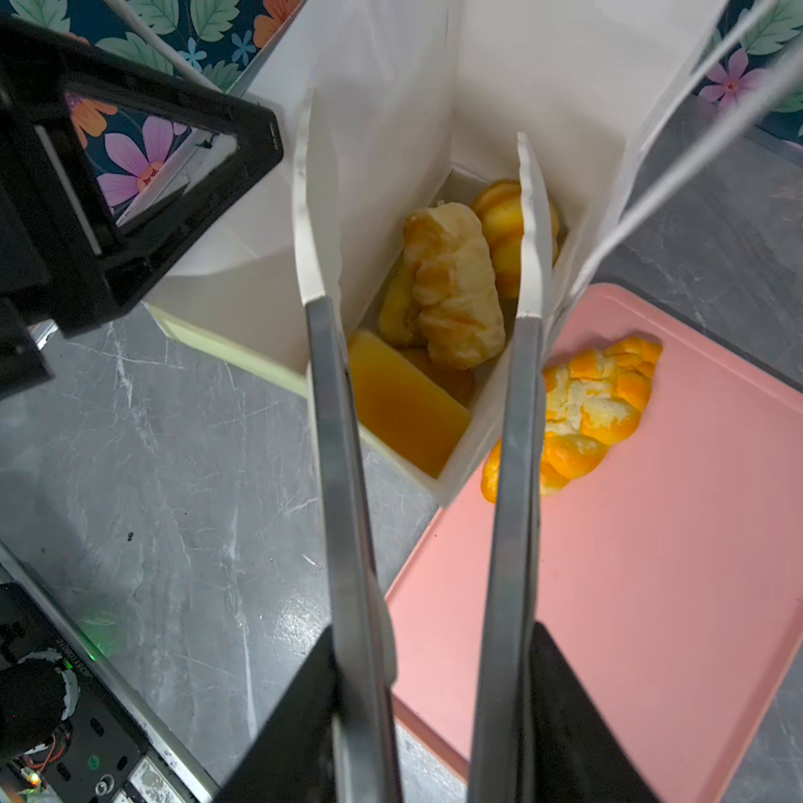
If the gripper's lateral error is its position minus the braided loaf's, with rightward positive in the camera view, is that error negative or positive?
negative
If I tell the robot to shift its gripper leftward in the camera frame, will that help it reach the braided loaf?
no
